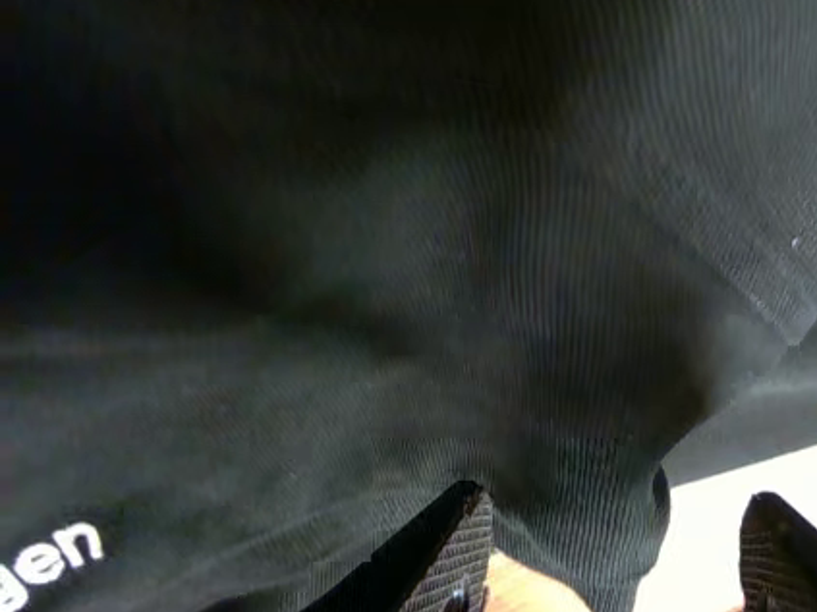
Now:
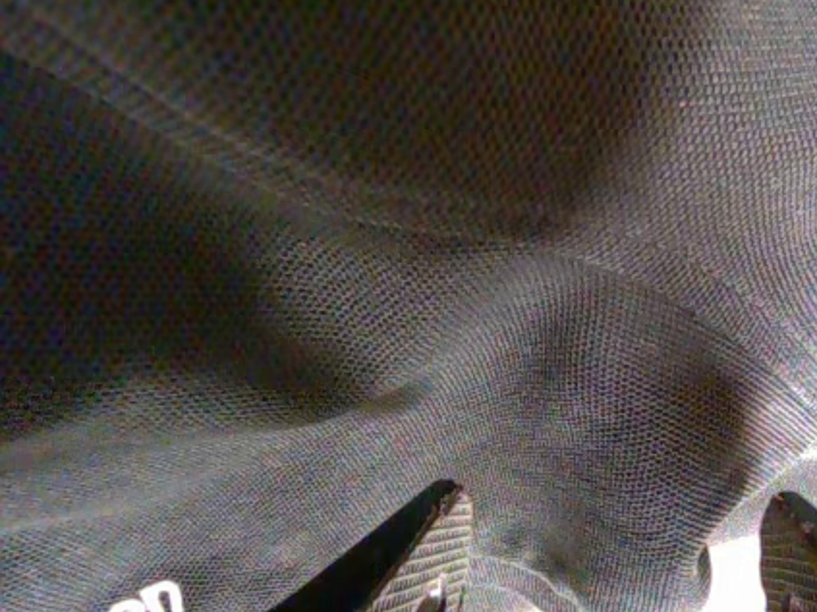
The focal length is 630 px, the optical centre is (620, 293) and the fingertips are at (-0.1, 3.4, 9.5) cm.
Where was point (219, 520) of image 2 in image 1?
[135, 456]
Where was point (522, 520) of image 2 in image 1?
[471, 452]
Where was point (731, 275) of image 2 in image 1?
[680, 161]
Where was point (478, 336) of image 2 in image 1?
[404, 239]
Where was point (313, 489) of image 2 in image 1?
[240, 420]
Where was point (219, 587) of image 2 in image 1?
[141, 529]
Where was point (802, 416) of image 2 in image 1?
[763, 332]
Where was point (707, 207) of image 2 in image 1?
[656, 76]
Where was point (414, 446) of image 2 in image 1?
[349, 372]
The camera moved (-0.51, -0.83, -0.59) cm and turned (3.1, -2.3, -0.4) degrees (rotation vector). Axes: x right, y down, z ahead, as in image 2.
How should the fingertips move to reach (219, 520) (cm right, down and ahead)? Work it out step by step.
Match in image 1: (135, 456)
Lens distortion: small
Without the rotation = (135, 456) rotated by (-3.1, 2.3, 0.4) degrees = (166, 484)
Disparity in x = 166 - 219 = -53 px
Pixels from centre = 166 - 620 = -454 px
Depth = (focal length * move right - pixels from centre * move ahead) / disparity = (630 * (-0.51) - (-454) * (-0.59)) / (-53) = (-321.3 - 267.86) / (-53) = -589.16 / (-53) = 11.1 cm
Right of the camera ~ -7.2 cm
Down from the camera ~ 4.1 cm
From the fingertips = (right, down, depth) - fingertips = (-7.2, 4.1, 11.1) - (-0.1, 3.4, 9.5) = (-7.1, 0.7, 1.6) cm
Between the fingers? no
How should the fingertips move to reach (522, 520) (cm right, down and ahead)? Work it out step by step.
Match in image 1: (471, 452)
Lens distortion: small
Without the rotation = (471, 452) rotated by (-3.1, 2.3, 0.4) degrees = (494, 486)
Disparity in y = 486 - 520 = -34 px
Pixels from centre = 486 - 293 = 193 px
Depth = (focal length * move down - pixels from centre * move ahead) / disparity = (630 * (-0.83) - 193 * (-0.59)) / (-34) = (-522.9 - (-113.87)) / (-34) = -409.03 / (-34) = 12.0 cm
Right of the camera = (x - centre x) * depth / focal length = (522 - 620) * 12.0 / 630 = -1.9 cm
Down from the camera = (y - centre y) * depth / focal length = (520 - 293) * 12.0 / 630 = 4.3 cm
From the fingertips = (right, down, depth) - fingertips = (-1.9, 4.3, 12.0) - (-0.1, 3.4, 9.5) = (-1.8, 0.9, 2.5) cm
Between the fingers? no
